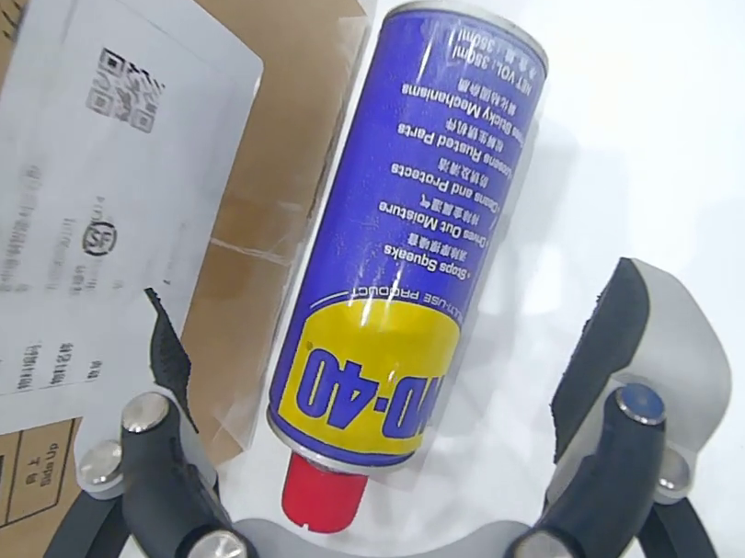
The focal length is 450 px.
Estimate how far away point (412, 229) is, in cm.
15.1
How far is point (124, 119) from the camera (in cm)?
12.4
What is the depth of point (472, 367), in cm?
20.8
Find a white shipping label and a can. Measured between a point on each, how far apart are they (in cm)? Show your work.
White shipping label: at (128, 93), depth ≈ 12.2 cm
Can: at (454, 76), depth ≈ 14.7 cm
Difference in the image plane ≈ 9.6 cm
Depth difference = 14.7 − 12.2 = 2.5 cm
Total distance = √(difference in the image plane² + depth difference²) = √(9.6² + 2.5²) = 9.9 cm
